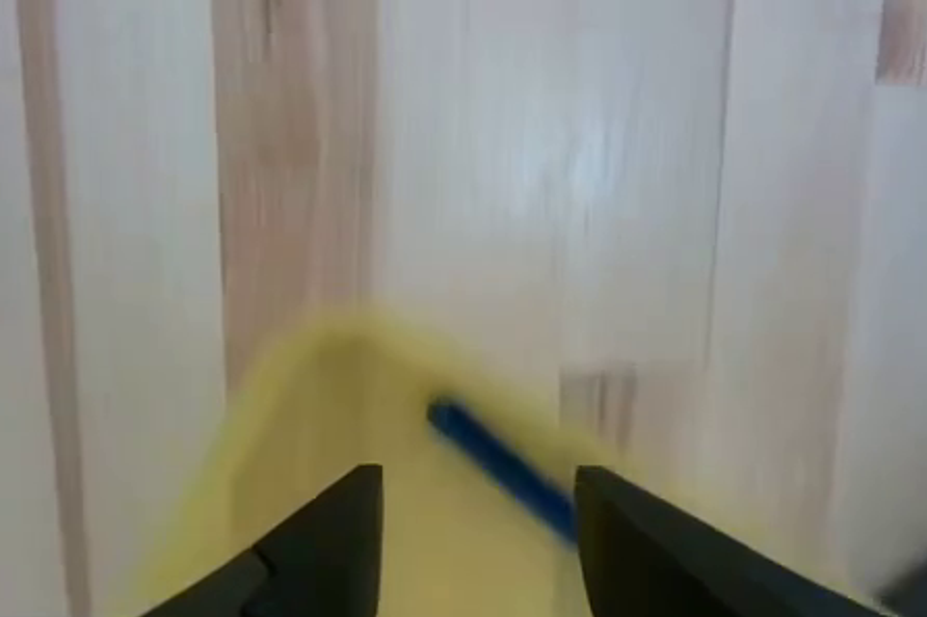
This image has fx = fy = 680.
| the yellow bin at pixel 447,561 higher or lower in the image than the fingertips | lower |
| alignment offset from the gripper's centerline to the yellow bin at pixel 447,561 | 2 mm to the left / 60 mm down |
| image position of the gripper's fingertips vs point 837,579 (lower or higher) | higher |
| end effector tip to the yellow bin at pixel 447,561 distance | 88 mm |
